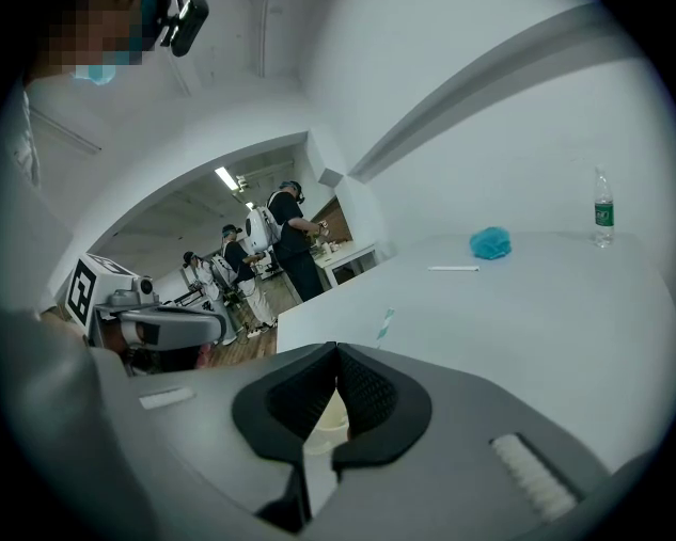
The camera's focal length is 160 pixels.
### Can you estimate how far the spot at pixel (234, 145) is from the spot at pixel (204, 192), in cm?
Roughly 354.9 centimetres.

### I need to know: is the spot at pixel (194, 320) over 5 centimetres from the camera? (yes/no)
Yes.

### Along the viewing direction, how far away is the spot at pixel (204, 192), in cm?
Roughly 341.1 centimetres.

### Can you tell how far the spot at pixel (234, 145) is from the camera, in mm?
Roughly 1191 millimetres.

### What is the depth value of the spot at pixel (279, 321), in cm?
Roughly 60.5 centimetres.

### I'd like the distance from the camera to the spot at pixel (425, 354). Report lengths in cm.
Roughly 24.7 centimetres.

